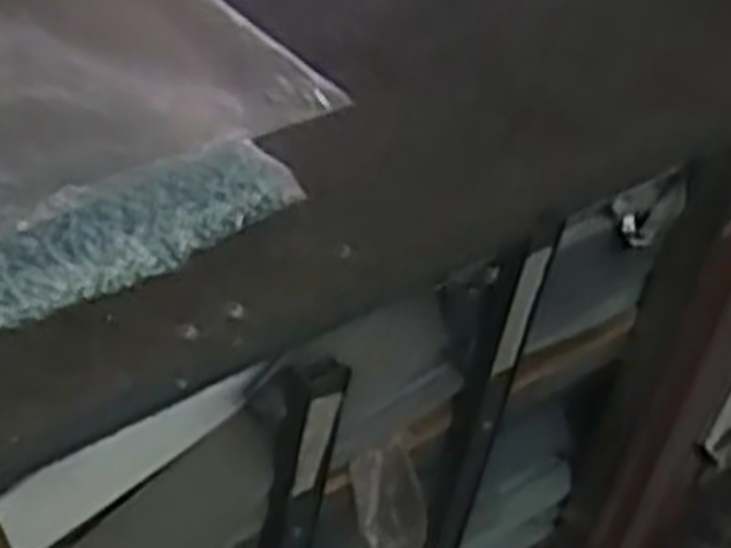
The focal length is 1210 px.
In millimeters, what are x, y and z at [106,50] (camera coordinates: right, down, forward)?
(-125, -109, 578)

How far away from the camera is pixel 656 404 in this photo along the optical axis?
38.04 inches

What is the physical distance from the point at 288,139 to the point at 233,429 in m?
0.20

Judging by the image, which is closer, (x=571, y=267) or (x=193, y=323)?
(x=193, y=323)

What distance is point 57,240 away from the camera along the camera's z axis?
0.51 m

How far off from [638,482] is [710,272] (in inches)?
9.25

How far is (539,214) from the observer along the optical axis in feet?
1.95

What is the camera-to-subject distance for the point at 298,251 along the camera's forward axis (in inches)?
21.77

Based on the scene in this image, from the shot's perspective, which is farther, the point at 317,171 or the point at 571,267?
the point at 571,267

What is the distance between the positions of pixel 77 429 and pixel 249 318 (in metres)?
0.09

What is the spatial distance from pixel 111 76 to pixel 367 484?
1.075 ft

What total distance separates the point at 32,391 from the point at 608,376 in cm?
57.2

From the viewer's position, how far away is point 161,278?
1.730 ft

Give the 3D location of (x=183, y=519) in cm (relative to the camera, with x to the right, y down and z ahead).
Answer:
(-10.9, 14.9, 72.5)

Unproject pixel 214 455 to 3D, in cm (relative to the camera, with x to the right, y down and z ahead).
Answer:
(-8.8, 10.6, 70.2)

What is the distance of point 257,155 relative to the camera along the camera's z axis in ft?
1.84

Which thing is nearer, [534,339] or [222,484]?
[222,484]

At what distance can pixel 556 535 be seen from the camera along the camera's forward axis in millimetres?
1063

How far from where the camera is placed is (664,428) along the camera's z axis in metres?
0.98

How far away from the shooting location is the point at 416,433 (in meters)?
0.79

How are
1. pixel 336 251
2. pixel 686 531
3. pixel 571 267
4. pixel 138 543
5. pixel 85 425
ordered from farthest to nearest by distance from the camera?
pixel 686 531 > pixel 571 267 > pixel 138 543 > pixel 336 251 > pixel 85 425

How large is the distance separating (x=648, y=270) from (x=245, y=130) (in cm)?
40.7

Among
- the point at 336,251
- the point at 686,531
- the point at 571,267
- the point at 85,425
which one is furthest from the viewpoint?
the point at 686,531
